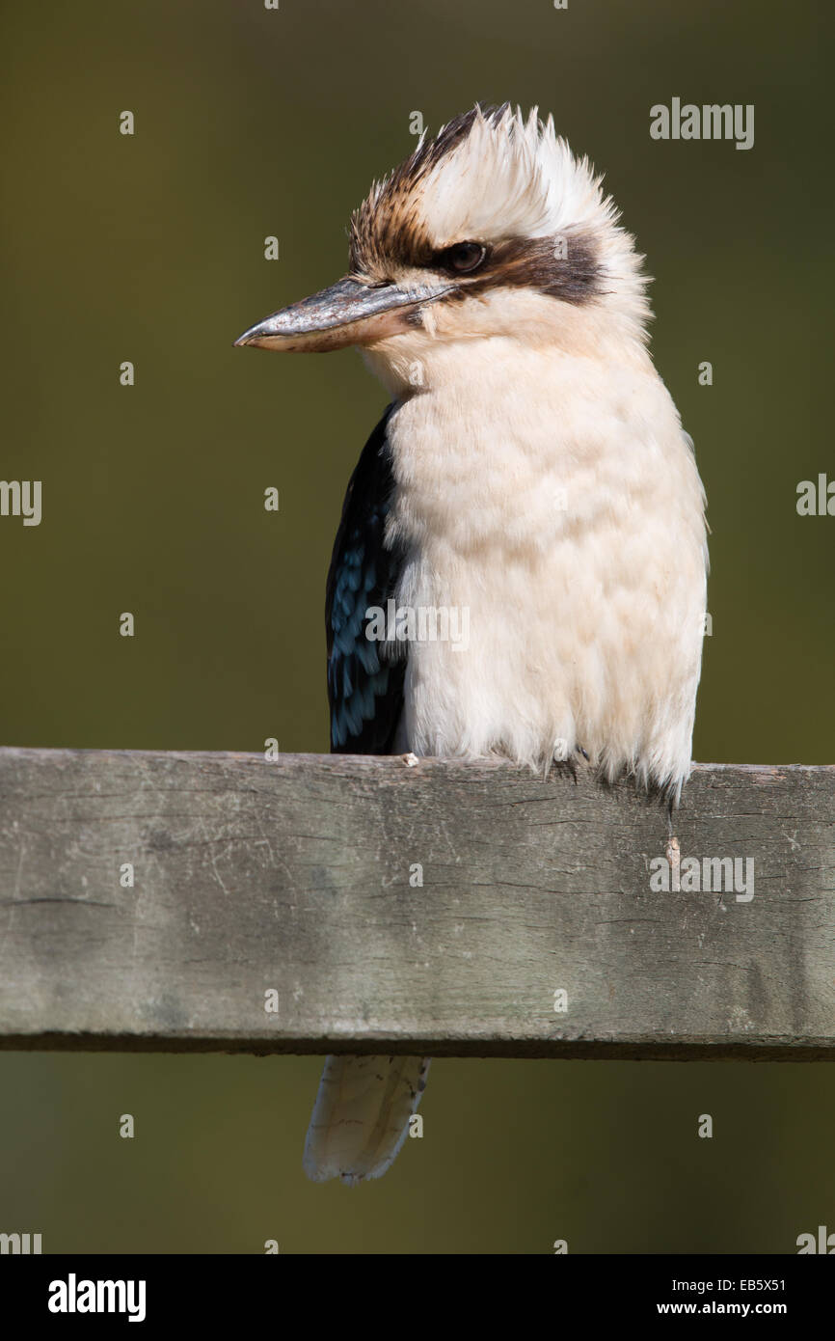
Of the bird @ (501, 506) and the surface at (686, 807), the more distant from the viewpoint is the bird @ (501, 506).
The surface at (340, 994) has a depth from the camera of 66.2 centimeters.
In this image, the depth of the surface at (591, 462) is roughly 84.9 centimeters.
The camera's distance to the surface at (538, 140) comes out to 92.1 centimeters.
